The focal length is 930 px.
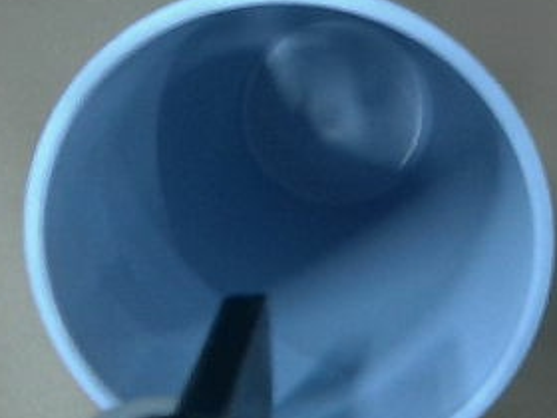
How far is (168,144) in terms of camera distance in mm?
201

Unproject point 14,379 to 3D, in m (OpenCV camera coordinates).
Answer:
(-0.072, 0.046, 0.276)

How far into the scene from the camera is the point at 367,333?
0.186 m

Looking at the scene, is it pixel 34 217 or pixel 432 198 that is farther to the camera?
pixel 432 198

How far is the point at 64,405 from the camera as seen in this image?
27.7 cm

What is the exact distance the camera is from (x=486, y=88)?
0.136 metres

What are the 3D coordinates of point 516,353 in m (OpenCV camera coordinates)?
(0.037, 0.022, 0.144)

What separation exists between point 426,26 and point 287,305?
8.1 cm

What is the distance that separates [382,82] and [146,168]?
0.247ft

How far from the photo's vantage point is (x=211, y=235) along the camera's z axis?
0.690 feet

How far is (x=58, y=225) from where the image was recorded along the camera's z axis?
154 millimetres

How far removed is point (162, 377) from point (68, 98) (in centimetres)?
5.1

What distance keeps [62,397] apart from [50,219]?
137mm

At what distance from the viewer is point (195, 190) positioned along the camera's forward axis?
0.701ft

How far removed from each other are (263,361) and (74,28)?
0.128 metres

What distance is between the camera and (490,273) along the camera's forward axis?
16.7cm

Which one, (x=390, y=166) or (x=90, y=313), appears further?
(x=390, y=166)

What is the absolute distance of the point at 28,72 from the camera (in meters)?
0.249

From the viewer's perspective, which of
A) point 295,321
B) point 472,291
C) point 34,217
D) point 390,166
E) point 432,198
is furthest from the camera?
point 390,166

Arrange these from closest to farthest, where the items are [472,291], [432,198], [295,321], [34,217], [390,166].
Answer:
[34,217]
[472,291]
[295,321]
[432,198]
[390,166]

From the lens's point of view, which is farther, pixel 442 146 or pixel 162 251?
pixel 442 146

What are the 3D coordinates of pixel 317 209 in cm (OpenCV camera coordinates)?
(1.0, 0.0, 24.6)

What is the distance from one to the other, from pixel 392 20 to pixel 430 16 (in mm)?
94
